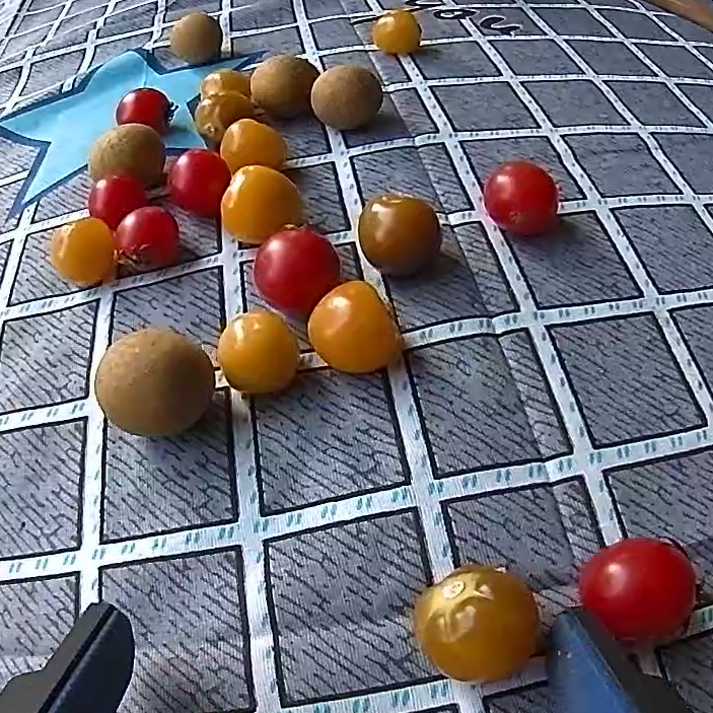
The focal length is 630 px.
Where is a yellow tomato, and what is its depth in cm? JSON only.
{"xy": [475, 624], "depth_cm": 10.3}
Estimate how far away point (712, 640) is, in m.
0.112
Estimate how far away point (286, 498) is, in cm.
13.9
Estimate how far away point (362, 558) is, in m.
0.129
